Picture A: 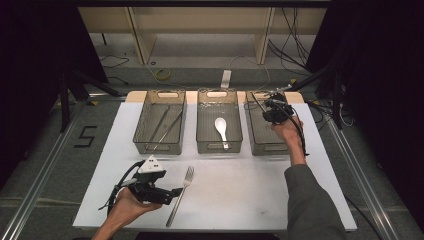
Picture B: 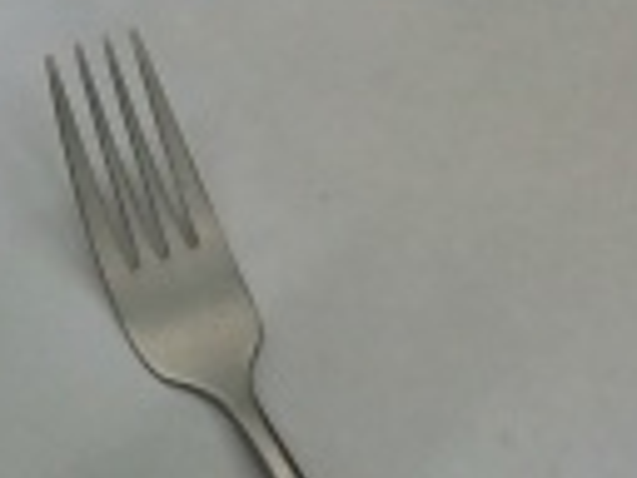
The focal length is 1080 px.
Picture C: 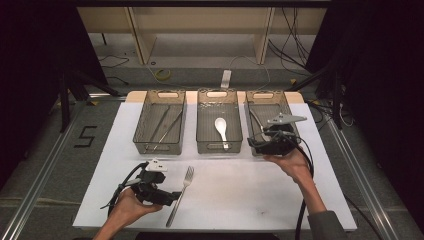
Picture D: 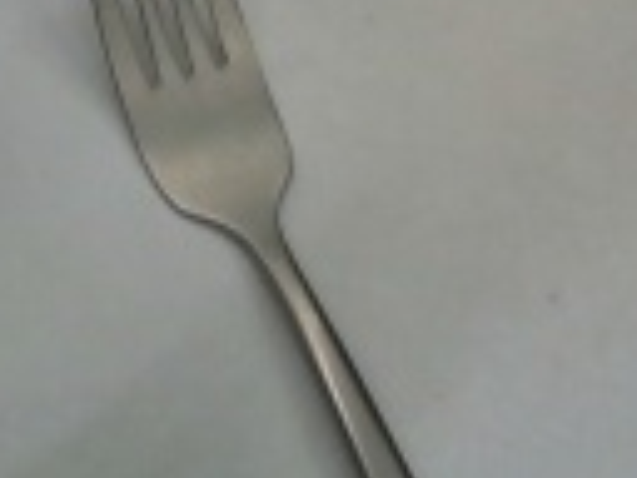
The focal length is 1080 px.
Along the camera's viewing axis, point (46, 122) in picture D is 7 in out.
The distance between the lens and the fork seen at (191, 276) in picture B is 8 in.
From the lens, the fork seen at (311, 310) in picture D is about 6 in away.
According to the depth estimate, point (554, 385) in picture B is 8 in from the camera.
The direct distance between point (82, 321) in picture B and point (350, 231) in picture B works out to 2 in.
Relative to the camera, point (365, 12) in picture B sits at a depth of 9 in.
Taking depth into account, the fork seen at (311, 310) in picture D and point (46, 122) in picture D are 2 in apart.
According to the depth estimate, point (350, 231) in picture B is 8 in from the camera.
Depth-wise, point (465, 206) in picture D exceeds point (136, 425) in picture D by 1 in.
